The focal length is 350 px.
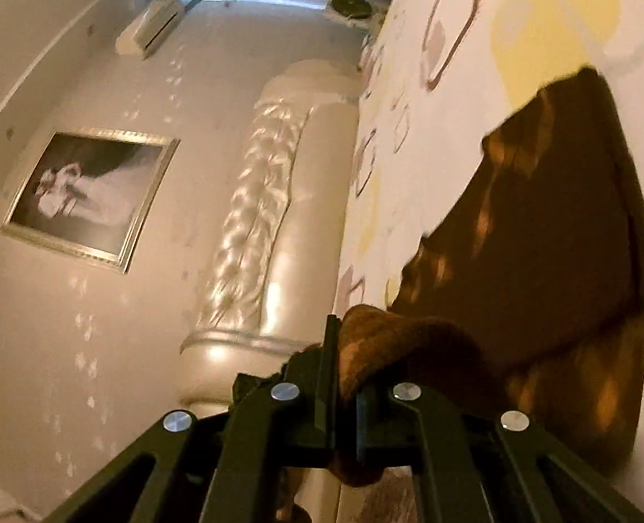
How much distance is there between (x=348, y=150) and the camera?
1595mm

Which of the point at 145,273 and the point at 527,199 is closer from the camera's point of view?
the point at 527,199

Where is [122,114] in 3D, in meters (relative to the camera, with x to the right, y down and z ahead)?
(-1.417, -0.981, 1.934)

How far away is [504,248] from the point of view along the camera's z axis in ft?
0.931

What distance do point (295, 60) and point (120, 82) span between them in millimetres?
1378

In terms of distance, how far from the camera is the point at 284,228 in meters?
1.478

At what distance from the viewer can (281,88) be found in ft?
5.925

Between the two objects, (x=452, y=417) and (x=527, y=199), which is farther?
(x=527, y=199)

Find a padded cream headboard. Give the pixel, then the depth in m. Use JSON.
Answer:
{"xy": [258, 212], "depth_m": 1.545}

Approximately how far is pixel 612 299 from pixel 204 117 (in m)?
2.296

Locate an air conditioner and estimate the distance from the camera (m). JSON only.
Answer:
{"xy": [154, 24], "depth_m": 2.085}

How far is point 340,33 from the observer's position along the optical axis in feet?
7.869

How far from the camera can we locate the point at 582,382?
6.27 inches

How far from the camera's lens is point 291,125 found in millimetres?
1713

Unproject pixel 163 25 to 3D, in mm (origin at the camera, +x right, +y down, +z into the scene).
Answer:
(-1403, -1956, 2176)

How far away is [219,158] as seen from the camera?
1923 mm

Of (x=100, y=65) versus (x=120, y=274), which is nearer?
(x=120, y=274)

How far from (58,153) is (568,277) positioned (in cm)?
264.1

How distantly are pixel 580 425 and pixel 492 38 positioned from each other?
445 millimetres
